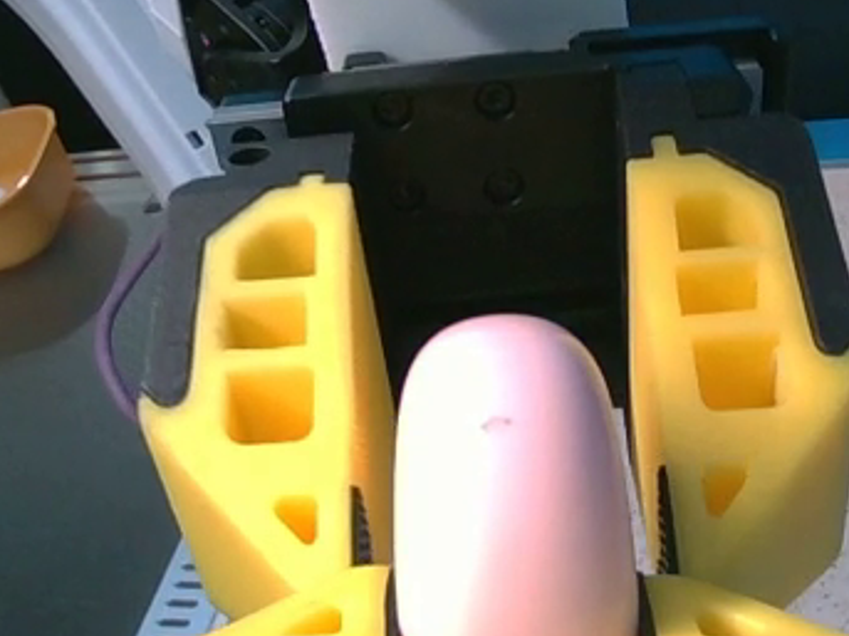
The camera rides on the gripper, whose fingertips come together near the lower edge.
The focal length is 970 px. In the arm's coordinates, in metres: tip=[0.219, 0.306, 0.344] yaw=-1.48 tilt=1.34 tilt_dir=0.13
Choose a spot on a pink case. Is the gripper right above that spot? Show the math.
Pink case: pixel (513, 577)
Spot straight below the gripper: (525, 627)
Error right in the image: about 0.002 m
Error up in the image: about -0.008 m, after correcting for the viewing angle (in raw pixels, the point is above the landing spot)
Image right, in the arm's axes = (cos(yaw), sin(yaw)) = (cos(-1.48), sin(-1.48)) = (0.091, -0.996)
Image up, in the arm's axes = (-sin(yaw), cos(yaw)) = (0.996, 0.091)
Move = error right * image right + error up * image up = 0.002 * (0.091, -0.996) + (-0.008) * (0.996, 0.091) = (-0.008, -0.003) m
Goal = tip + move = (0.219, 0.306) + (-0.008, -0.003) = (0.211, 0.303) m
Length of the move = sqrt((-0.008)^2 + (-0.003)^2) = 0.009 m
Lined up (within 0.02 m)? 0.009 < 0.02, so yes
